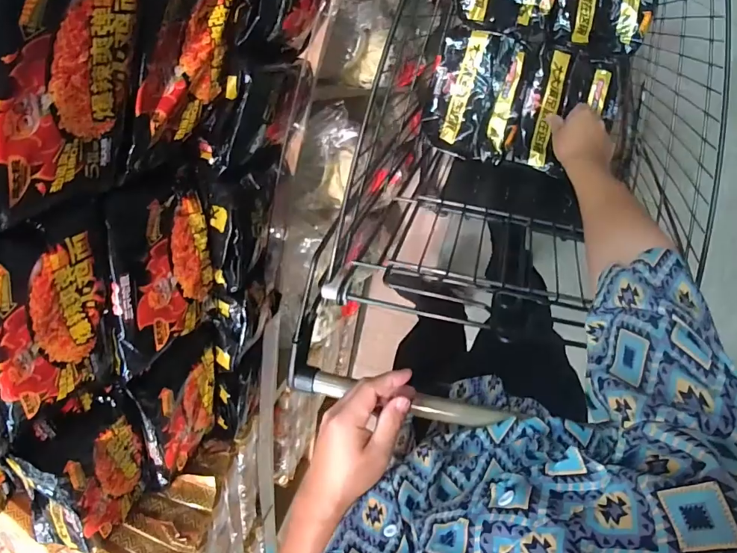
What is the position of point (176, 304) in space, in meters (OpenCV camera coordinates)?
(-0.204, 0.025, 0.455)

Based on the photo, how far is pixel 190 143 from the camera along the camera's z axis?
0.43 m

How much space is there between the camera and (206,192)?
0.48 meters

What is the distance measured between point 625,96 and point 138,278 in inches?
33.78

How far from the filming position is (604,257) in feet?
1.33

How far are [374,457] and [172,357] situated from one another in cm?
26.0

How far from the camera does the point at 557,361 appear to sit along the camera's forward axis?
52.4 centimetres

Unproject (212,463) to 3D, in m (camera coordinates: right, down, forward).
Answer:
(-0.241, 0.266, 0.614)

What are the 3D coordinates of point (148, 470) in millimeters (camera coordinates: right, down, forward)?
(-297, 237, 508)

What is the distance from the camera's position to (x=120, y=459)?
1.451 ft

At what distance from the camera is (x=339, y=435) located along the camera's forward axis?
1.296ft

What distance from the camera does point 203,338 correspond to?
538 millimetres

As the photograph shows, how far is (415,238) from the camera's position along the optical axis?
4.424ft

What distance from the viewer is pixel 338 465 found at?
39.1cm

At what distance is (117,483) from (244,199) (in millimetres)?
359

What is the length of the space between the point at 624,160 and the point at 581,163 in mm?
349
